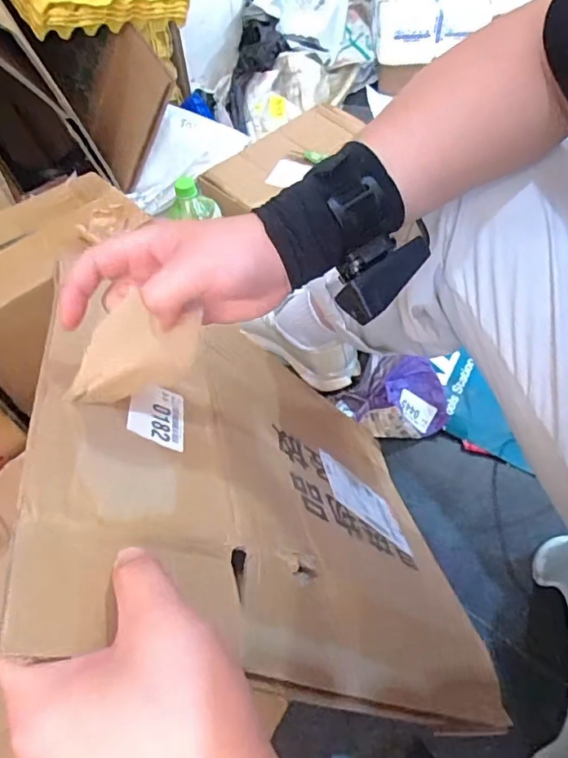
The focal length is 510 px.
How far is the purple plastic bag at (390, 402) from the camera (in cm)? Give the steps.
Edges: (333, 397), (445, 397)
Physical size ≈ 16.7 cm
Apparent size = 445 − 333 = 112 px
Distance = focal length × physical size / apparent size = 510 × 16.7 / 112 = 76.0 cm
